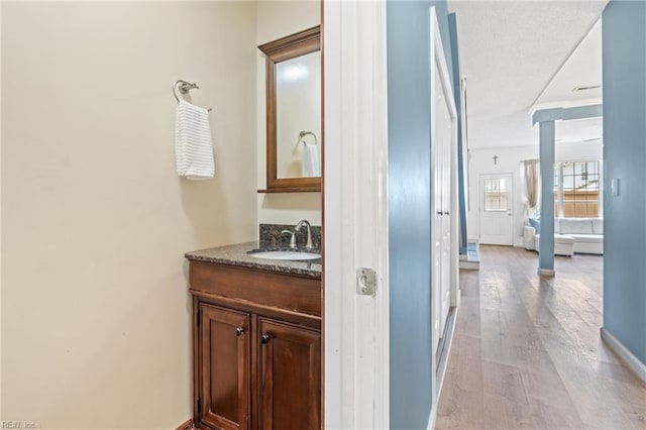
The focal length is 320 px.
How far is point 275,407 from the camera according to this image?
1.25m

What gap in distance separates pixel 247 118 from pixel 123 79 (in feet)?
2.41

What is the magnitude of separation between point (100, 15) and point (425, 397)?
203 cm

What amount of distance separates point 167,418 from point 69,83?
1452 millimetres

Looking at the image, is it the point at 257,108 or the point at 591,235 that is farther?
the point at 591,235

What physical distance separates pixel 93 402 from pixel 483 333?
2638mm

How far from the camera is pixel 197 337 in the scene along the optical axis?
153 cm

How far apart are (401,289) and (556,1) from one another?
2.81 metres

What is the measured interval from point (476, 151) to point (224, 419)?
8833 millimetres

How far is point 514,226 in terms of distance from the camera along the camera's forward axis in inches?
317

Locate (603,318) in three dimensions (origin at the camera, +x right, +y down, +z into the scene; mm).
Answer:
(2376, 877, 2688)

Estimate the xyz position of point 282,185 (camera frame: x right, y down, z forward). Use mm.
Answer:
(-246, -179, 1908)

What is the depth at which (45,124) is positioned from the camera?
1.08 meters

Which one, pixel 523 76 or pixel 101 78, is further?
pixel 523 76

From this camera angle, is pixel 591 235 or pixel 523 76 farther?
pixel 591 235

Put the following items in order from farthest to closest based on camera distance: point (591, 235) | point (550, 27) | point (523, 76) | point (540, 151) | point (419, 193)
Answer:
point (591, 235) → point (540, 151) → point (523, 76) → point (550, 27) → point (419, 193)

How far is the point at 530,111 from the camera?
16.6 ft

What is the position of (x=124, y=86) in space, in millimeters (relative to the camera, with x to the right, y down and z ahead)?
(-808, -524, 1291)

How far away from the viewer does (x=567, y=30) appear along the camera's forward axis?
275cm

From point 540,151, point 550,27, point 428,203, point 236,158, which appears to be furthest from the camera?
point 540,151

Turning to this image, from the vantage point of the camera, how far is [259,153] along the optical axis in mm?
2004

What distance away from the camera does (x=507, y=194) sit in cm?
816

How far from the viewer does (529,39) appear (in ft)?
9.52
